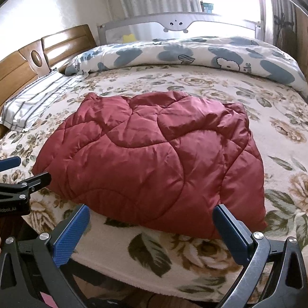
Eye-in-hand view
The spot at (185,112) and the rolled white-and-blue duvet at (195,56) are 0.675 m apart.
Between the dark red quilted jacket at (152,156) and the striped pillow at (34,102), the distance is 0.955 m.
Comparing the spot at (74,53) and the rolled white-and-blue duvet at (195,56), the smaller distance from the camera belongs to the rolled white-and-blue duvet at (195,56).
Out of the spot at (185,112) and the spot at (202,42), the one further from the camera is the spot at (202,42).
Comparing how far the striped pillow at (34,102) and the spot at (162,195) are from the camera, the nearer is the spot at (162,195).
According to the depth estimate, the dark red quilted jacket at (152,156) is 0.203 m from the camera.
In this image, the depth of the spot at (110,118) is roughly 0.283 m.
